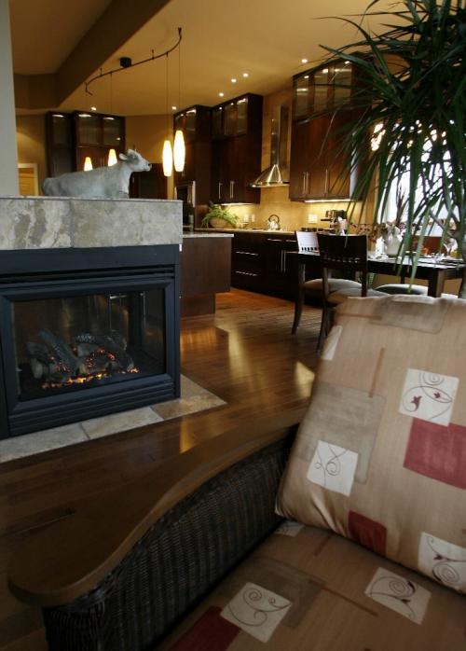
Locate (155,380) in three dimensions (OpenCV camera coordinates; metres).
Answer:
(-0.46, 0.32, 2.67)

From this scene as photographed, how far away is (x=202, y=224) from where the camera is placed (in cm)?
846

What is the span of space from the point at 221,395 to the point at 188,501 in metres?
2.02

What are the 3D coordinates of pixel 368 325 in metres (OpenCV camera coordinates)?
(0.31, 0.00, 1.05)

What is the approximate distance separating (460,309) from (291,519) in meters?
0.59

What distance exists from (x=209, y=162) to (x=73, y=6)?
3.19m

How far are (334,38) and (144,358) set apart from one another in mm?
4389

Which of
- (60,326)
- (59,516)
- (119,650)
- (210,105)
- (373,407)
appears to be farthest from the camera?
(210,105)

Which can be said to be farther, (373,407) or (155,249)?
(155,249)

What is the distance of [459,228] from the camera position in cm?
101

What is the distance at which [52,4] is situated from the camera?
573 centimetres

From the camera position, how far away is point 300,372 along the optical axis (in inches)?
131

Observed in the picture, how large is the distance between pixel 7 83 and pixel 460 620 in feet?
10.7

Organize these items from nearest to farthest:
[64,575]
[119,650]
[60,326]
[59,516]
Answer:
[64,575]
[119,650]
[59,516]
[60,326]

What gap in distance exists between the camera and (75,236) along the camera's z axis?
7.17ft

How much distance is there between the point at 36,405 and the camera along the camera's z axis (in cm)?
229

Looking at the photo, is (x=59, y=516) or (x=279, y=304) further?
(x=279, y=304)

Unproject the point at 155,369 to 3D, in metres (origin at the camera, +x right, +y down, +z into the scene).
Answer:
(-0.46, 0.26, 2.71)

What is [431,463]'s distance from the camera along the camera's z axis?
0.88 meters

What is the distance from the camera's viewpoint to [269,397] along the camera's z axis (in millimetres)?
2863

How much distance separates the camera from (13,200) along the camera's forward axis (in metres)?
2.02

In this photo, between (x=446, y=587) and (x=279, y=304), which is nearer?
(x=446, y=587)

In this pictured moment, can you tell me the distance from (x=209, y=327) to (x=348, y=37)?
3.52 meters
